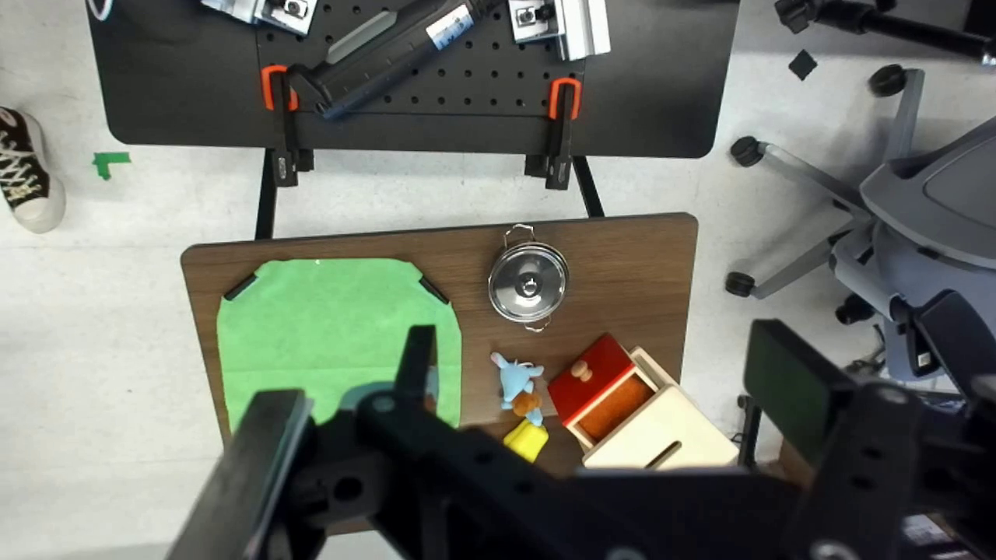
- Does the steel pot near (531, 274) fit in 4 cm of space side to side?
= No
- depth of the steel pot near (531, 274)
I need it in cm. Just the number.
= 66.9
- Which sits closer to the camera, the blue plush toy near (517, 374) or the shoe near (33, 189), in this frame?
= blue plush toy
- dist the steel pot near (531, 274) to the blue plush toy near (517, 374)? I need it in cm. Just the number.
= 13.6
